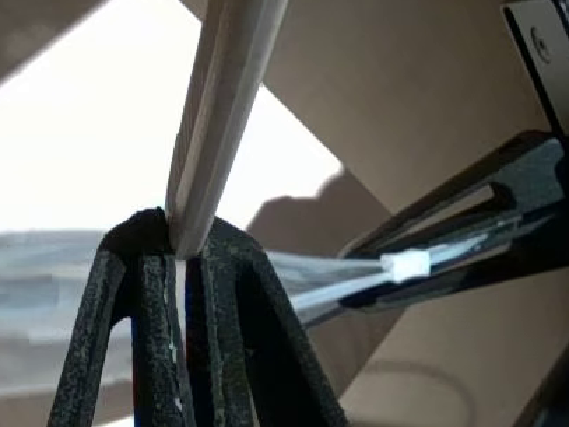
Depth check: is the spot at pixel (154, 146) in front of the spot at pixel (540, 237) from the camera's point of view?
nope
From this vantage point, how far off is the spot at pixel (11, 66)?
approx. 40.0 cm
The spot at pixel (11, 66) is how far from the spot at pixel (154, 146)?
approx. 7.4 cm
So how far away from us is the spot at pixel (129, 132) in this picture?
approx. 41.8 cm
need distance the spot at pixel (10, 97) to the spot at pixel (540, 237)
approx. 23.2 cm
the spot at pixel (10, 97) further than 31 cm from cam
yep
